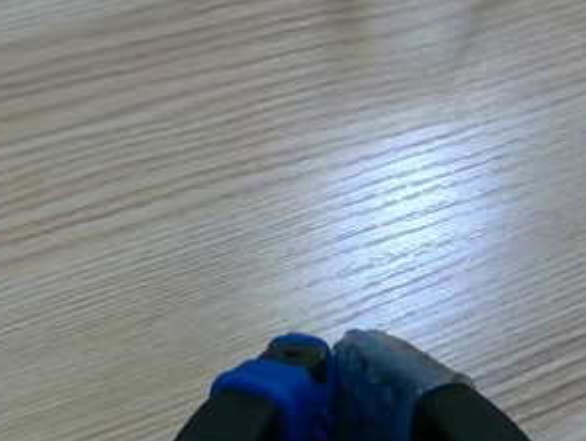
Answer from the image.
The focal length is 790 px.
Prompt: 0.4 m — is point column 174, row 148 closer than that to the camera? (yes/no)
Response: yes

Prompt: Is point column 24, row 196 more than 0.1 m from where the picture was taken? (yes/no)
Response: yes

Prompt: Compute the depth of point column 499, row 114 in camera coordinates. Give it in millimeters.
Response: roughly 240 mm

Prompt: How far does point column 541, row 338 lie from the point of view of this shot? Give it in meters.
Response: roughly 0.199 m

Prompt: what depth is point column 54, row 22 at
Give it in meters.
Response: roughly 0.252 m

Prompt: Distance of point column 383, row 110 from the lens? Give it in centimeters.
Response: roughly 23.8 cm

